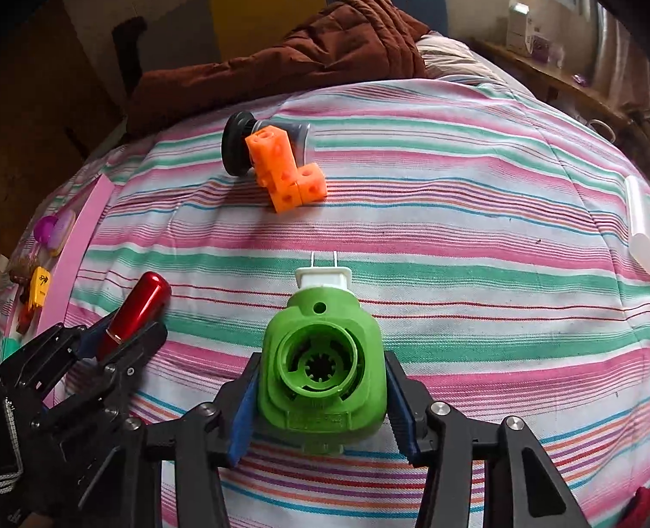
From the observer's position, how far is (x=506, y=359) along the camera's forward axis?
0.350 ft

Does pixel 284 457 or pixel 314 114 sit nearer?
pixel 284 457

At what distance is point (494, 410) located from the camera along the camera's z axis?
94 millimetres

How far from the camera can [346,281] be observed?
0.409 feet

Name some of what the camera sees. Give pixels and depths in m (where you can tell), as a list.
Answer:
- orange block (282, 173): 0.162 m
- white tube (639, 224)
- black-capped clear jar (237, 143)

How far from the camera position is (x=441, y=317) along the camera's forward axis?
126mm

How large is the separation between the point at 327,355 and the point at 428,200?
13.3 centimetres

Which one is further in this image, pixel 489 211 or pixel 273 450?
pixel 489 211

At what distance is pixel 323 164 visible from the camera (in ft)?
0.69

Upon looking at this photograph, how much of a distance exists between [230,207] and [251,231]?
0.122ft

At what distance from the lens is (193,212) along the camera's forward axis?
197 millimetres

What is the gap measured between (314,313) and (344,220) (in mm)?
88

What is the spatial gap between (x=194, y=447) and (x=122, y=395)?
0.08 meters

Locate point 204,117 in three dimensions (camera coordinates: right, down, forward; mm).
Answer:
(-177, -224, 323)

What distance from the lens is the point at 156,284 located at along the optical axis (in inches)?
5.67

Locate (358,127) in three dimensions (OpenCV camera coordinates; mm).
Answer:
(34, -138, 238)

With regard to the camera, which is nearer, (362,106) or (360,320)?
(360,320)

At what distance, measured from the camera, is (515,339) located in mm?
111
